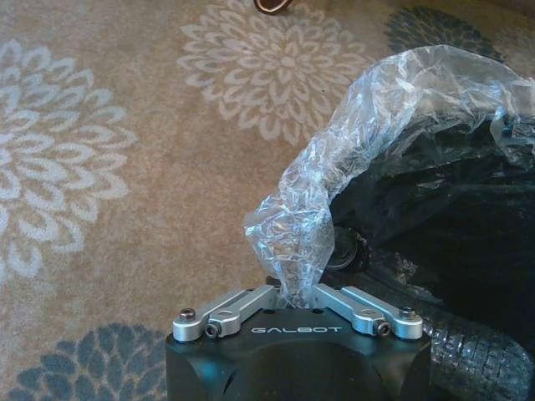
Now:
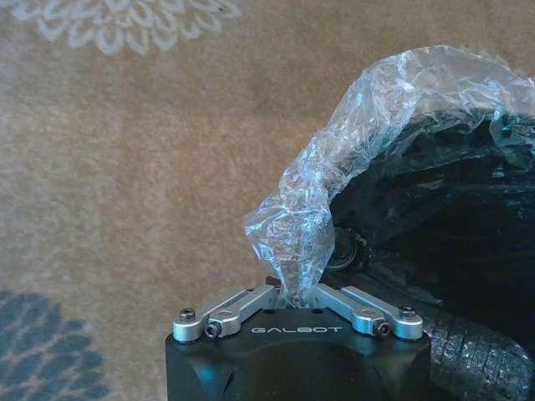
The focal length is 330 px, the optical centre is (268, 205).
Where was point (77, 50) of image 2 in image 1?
[244, 131]
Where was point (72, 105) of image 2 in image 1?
[233, 178]
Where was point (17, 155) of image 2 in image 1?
[187, 213]
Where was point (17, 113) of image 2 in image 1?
[192, 176]
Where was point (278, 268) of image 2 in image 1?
moved
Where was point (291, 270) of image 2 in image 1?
moved
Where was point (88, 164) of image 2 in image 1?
[238, 233]
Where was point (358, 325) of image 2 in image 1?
moved
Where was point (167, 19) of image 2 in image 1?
[316, 118]
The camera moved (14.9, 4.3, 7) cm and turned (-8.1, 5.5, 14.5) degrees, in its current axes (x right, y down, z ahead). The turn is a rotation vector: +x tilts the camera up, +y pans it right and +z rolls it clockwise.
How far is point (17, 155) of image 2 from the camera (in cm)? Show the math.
In image 1: (187, 213)
Lens distortion: small
With the camera's turn undone = (187, 213) rotated by (8.1, -5.5, -14.5) degrees = (151, 191)
Disparity in x = 151 - 17 = 134 px
Pixels from centre = 151 - 268 = -117 px
Depth = (focal length · move right - pixels from centre · move ahead) / disparity = (330 · 14.9 - (-117) · 7) / 134 = (4917 - (-819)) / 134 = 5736 / 134 = 42.8 cm
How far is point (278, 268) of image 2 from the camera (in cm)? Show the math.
In image 1: it moved, so can't triangulate
Depth by eye ≈ 17.4 cm
